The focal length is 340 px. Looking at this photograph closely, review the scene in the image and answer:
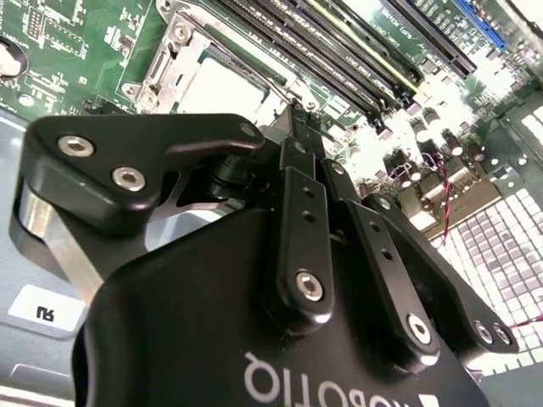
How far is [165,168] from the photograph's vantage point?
9.1cm

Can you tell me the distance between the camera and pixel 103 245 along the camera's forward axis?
0.242 feet

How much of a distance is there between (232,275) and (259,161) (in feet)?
0.184

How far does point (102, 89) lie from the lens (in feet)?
0.665

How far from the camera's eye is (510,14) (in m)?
0.103

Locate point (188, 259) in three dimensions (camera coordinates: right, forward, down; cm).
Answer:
(-1.7, 7.1, 1.2)

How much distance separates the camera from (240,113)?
201mm

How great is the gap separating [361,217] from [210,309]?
59 mm

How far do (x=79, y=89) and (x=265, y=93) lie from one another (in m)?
0.114

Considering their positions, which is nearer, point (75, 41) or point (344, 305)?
point (344, 305)

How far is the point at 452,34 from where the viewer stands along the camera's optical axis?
17.1 centimetres

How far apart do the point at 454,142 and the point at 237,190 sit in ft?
0.525

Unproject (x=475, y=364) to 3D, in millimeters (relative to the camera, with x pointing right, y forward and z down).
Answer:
(55, 89, 43)

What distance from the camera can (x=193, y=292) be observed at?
6.5 centimetres

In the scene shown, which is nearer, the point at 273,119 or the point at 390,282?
the point at 390,282

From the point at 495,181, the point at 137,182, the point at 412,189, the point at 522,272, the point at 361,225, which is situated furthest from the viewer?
the point at 412,189

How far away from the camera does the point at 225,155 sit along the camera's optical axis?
11.2 cm

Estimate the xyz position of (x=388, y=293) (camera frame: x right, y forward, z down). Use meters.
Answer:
(0.028, 0.080, 0.022)

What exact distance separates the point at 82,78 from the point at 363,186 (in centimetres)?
19.5

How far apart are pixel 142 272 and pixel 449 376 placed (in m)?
0.074

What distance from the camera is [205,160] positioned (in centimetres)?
10.9

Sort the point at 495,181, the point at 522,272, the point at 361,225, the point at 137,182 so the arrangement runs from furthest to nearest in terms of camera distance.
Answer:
the point at 495,181
the point at 522,272
the point at 361,225
the point at 137,182

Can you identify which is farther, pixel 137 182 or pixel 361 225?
pixel 361 225
